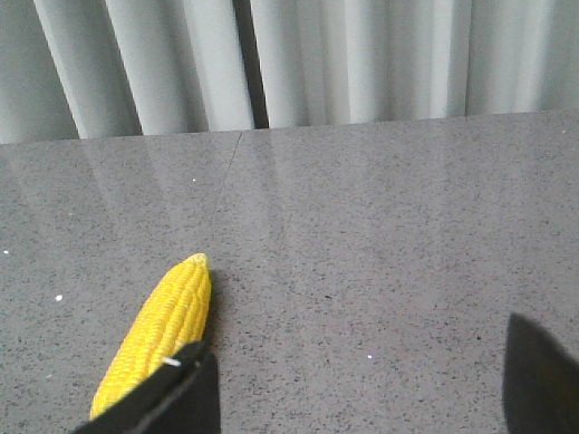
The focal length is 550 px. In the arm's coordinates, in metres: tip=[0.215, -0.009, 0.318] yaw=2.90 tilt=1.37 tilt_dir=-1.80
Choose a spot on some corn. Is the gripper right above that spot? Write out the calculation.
Corn: pixel (170, 320)
Going straight down, the gripper lands: below the picture
Gap right in the picture ≈ -0.143 m
Gap up in the picture ≈ 0.203 m
Picture right, in the arm's axes = (cos(yaw), sin(yaw)) = (cos(2.90), sin(2.90)) = (-0.971, 0.239)
Picture up, in the arm's axes = (-sin(yaw), cos(yaw)) = (-0.239, -0.971)
Move = gap right × picture right + gap up × picture up = -0.143 × (-0.971, 0.239) + 0.203 × (-0.239, -0.971) = (0.090, -0.231) m
Target = tip + move = (0.215, -0.009) + (0.090, -0.231) = (0.305, -0.240) m
Length of the move = √(0.090² + (-0.231)²) = 0.248 m
Lined up (within 0.02 m)? 0.248 ≥ 0.02, so no
